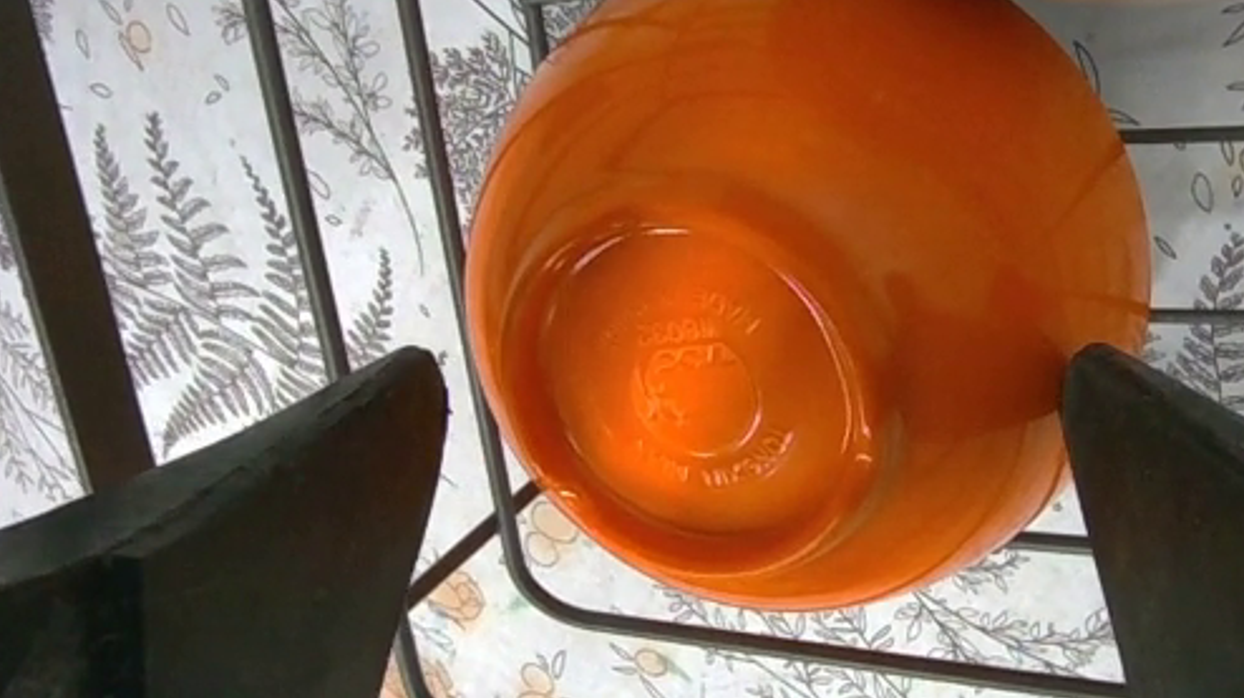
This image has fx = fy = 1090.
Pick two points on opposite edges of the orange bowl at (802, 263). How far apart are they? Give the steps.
Actual size: about 9.0 cm
Opposite edges: (514, 109), (1056, 414)
Size in pixels = sqrt((1056 - 514)^2 + (414 - 109)^2) = 622 px
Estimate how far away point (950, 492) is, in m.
0.147
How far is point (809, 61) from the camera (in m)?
0.148
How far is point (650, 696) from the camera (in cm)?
27.5
